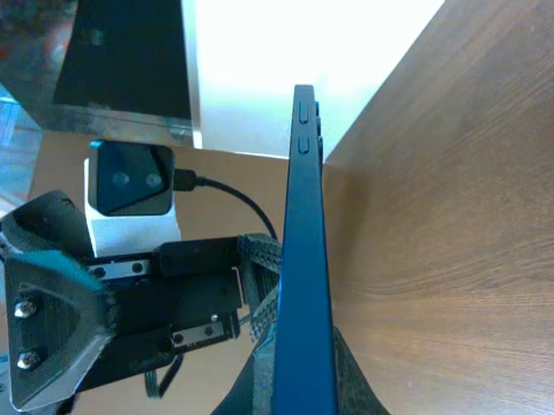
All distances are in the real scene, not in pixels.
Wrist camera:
The estimated distance from pixel (36, 77) to pixel (380, 318) is 91.0 cm.
Along the depth axis, pixel (266, 17) lies beyond pixel (477, 221) by 19.8 cm.
Along the camera's viewing axis, pixel (380, 318) is 63.4 cm out.
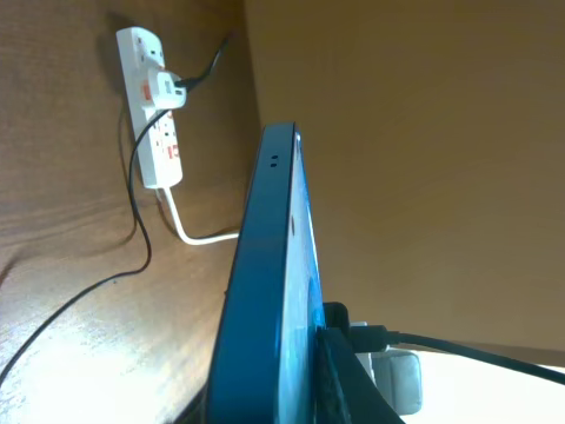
The estimated distance from pixel (68, 364) to pixel (373, 319) is 62.5 cm.
Along the depth axis, pixel (373, 319) lies beyond pixel (68, 364) by 44.3 cm.
Along the camera's viewing axis, pixel (343, 183) is 83.7 cm out.
